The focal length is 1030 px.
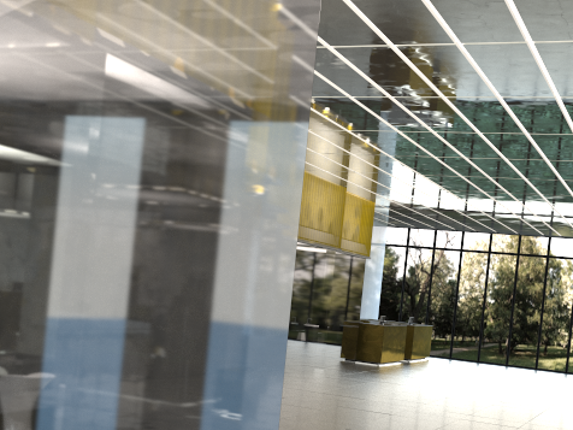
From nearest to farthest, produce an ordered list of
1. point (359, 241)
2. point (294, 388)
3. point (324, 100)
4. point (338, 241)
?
1. point (324, 100)
2. point (294, 388)
3. point (338, 241)
4. point (359, 241)

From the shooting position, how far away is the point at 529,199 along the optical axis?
33.3 meters

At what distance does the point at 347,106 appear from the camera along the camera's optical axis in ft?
64.2

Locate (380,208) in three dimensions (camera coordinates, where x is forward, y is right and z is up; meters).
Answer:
(41.16, 3.56, 0.17)

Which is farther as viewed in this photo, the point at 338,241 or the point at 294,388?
the point at 338,241

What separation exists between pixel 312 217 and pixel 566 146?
1006 centimetres

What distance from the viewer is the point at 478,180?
2935cm

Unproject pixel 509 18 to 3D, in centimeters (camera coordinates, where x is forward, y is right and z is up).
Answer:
(1306, 257, 227)

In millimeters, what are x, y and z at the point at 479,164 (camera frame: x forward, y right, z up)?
(26163, 4534, 1151)

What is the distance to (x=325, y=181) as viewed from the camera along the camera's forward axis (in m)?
32.1

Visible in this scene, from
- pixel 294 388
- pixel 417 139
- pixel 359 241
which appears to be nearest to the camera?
pixel 417 139

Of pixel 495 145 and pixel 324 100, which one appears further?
pixel 495 145

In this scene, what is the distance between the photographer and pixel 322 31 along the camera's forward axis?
14.2 meters

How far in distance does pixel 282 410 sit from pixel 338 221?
43.5 feet

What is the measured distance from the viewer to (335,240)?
33517 millimetres

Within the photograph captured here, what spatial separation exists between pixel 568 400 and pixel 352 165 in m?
10.3

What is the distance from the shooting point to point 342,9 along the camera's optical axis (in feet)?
42.6

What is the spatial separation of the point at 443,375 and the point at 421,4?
26509 millimetres

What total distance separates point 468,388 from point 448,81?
58.3 ft

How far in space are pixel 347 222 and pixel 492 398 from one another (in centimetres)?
831

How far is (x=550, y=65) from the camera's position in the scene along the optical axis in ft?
50.4

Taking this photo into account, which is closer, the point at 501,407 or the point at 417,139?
the point at 417,139

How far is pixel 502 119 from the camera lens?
19879 millimetres
